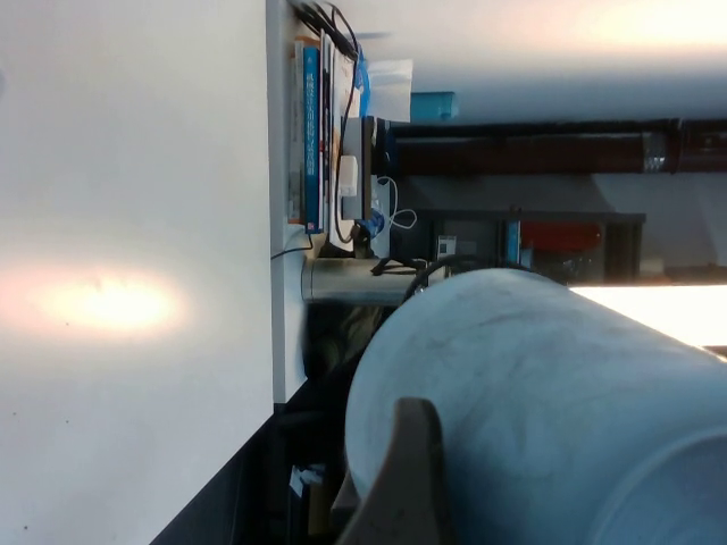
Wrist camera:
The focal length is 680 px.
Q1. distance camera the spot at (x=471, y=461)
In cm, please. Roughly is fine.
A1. Depth: 10cm.

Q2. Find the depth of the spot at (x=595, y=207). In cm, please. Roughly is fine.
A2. Roughly 73cm.

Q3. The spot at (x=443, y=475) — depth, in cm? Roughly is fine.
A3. Roughly 9cm from the viewpoint.

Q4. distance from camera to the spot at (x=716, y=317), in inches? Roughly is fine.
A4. Its depth is about 24in.

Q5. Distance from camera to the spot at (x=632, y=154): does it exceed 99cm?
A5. No.

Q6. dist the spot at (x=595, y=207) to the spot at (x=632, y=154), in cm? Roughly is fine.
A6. Straight line: 6cm.

